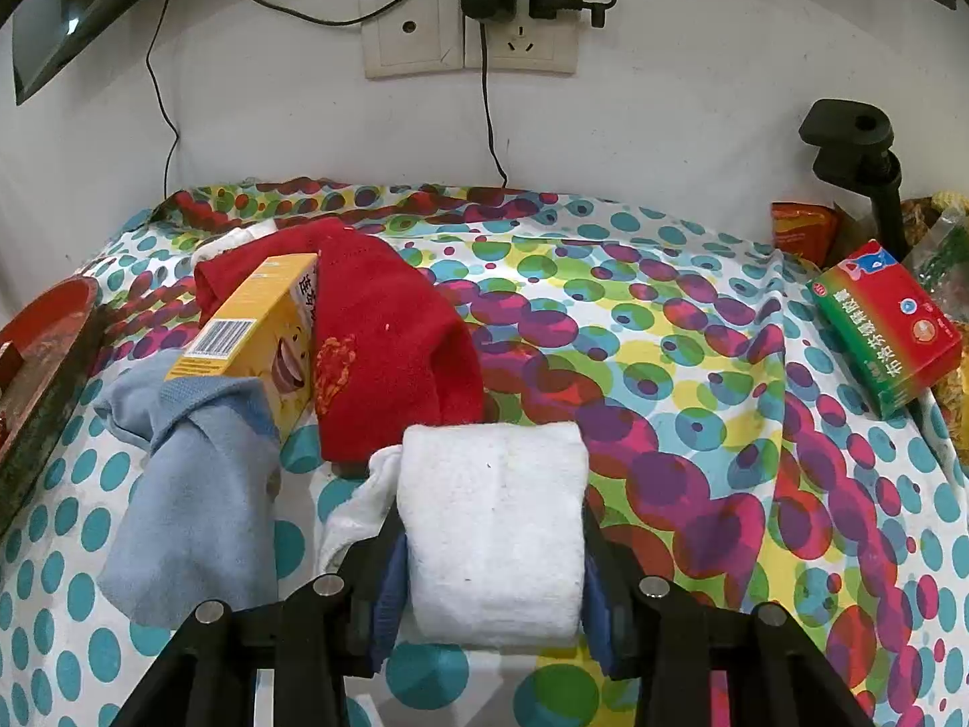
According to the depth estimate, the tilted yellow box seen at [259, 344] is 13.3 cm from the camera.
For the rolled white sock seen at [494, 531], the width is 4.3 cm.
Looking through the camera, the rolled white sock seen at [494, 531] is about 9.6 cm away.
